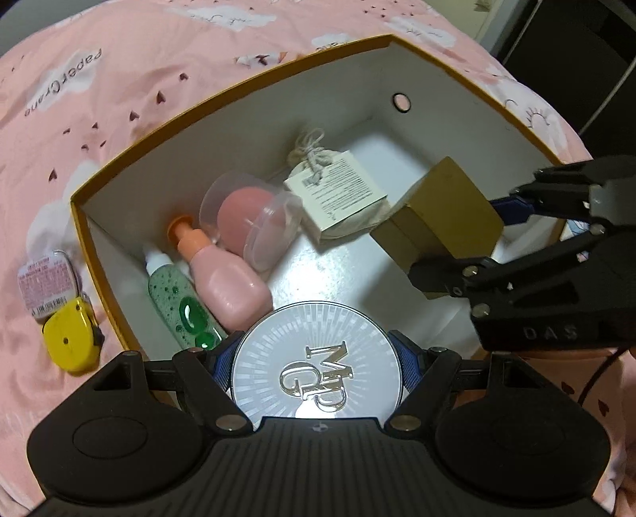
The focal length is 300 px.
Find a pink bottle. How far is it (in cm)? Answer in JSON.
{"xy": [233, 291], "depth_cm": 19.1}
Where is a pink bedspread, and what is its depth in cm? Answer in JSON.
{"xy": [100, 78], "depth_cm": 27.7}
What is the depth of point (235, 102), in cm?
17.4
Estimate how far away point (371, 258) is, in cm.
24.9
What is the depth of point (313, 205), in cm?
23.3
